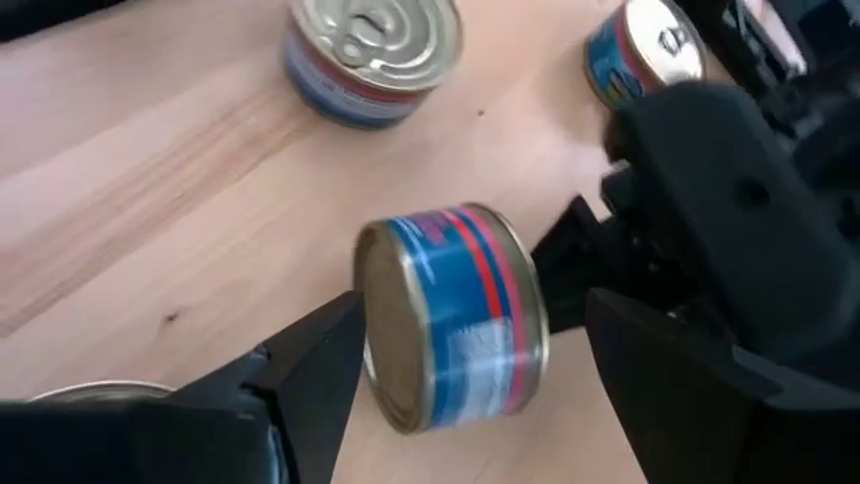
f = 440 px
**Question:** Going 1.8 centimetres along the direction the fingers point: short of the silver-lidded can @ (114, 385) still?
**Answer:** yes

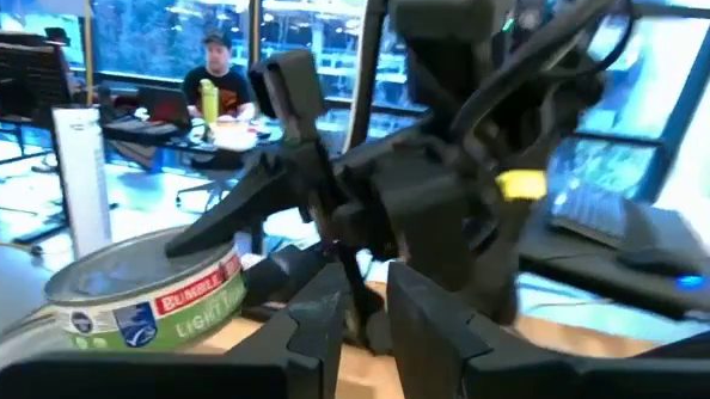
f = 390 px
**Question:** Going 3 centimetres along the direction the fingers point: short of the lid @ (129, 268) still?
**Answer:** yes

